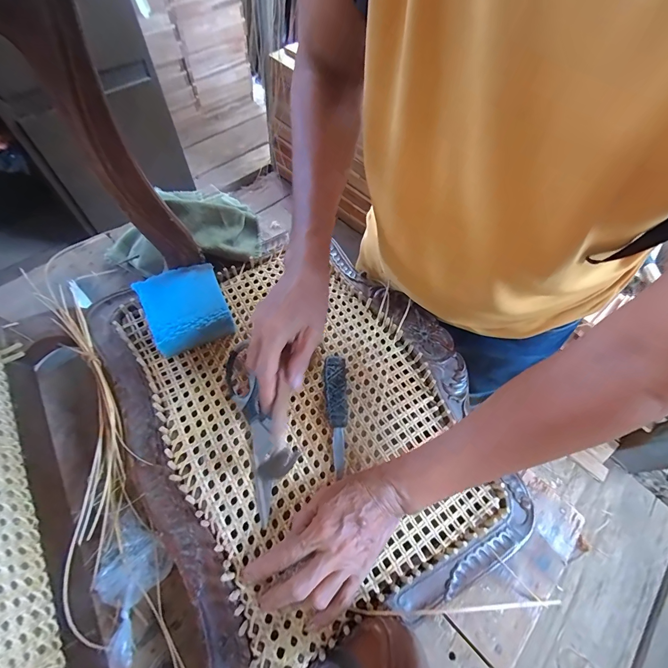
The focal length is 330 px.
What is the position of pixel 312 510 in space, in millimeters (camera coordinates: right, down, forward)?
(-22, 176, 331)

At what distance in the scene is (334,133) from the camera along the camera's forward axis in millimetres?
361

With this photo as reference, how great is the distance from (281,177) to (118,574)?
176.4 cm

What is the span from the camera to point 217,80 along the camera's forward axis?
1.930 m

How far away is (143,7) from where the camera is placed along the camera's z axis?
114.7cm

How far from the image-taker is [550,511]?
417mm

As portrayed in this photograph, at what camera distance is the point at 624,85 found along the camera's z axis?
0.523 ft

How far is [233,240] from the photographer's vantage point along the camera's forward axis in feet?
1.714

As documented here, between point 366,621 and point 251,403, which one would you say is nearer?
point 366,621

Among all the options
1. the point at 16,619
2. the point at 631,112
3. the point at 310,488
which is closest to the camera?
the point at 631,112

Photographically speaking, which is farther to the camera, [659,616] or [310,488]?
[659,616]

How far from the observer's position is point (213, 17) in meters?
1.806

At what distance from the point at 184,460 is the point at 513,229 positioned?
0.387 metres

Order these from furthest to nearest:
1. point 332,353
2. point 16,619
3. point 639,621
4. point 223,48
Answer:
point 223,48
point 639,621
point 332,353
point 16,619

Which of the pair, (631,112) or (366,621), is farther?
(366,621)

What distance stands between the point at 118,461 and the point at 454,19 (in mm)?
462

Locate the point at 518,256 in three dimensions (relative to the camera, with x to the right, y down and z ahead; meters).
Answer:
(0.157, -0.066, 0.285)

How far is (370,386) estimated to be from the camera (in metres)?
0.442

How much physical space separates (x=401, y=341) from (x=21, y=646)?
457 mm

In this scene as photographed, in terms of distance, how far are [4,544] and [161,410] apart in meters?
0.155

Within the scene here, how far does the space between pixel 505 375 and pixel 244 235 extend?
19.07 inches

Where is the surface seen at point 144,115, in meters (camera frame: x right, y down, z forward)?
(-0.690, -0.798, 1.217)

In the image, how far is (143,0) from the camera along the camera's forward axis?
1144 millimetres
